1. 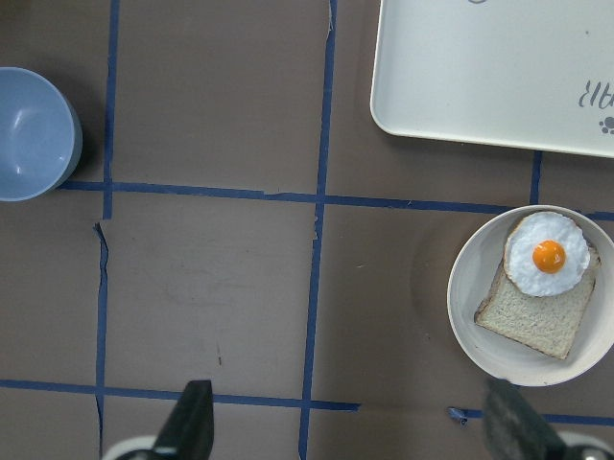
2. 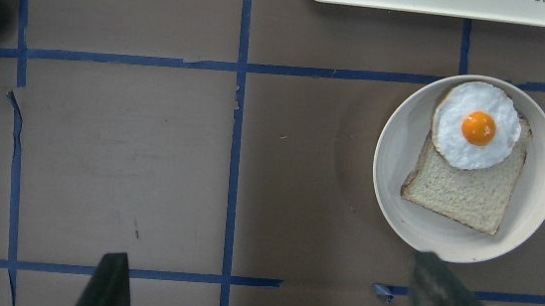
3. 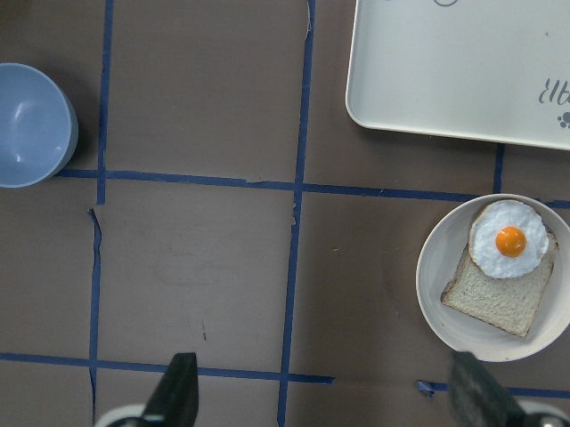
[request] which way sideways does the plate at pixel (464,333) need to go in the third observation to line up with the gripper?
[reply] left
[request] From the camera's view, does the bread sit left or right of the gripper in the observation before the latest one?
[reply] right
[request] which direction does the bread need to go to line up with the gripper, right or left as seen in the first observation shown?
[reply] left
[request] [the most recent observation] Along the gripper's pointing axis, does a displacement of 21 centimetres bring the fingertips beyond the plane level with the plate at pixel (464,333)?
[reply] nope
